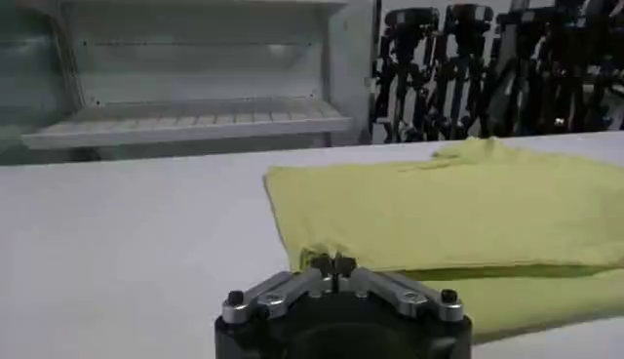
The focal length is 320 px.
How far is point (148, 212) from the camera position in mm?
349

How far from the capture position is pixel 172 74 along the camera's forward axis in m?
1.179

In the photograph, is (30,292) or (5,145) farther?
(5,145)

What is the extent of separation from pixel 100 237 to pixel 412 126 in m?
1.024

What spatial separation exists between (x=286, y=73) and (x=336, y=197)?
3.297ft

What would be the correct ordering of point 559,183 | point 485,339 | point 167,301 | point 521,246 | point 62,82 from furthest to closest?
point 62,82
point 559,183
point 521,246
point 167,301
point 485,339

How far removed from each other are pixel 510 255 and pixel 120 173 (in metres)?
0.479

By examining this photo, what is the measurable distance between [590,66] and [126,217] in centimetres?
169.6

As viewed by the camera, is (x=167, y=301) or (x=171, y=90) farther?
(x=171, y=90)

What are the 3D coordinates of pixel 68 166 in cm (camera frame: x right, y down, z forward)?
(-36.0, -2.5, 47.0)

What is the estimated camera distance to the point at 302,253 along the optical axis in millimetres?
281

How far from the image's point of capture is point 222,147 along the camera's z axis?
1.292 metres

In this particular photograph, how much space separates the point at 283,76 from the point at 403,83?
463 mm

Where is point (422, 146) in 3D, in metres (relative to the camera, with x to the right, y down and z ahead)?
(0.193, -0.065, 0.567)

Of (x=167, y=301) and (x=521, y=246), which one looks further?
(x=521, y=246)

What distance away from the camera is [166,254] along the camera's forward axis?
0.280 metres

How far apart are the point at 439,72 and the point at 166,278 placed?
1.186 m

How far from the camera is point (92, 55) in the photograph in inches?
43.37

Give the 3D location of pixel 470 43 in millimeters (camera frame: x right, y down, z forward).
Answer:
(584, -519, 1185)

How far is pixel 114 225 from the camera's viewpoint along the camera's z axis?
321 mm

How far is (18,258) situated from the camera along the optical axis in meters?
0.274

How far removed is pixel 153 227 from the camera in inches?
12.60

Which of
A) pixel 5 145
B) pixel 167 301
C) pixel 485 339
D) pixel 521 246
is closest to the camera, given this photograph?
pixel 485 339
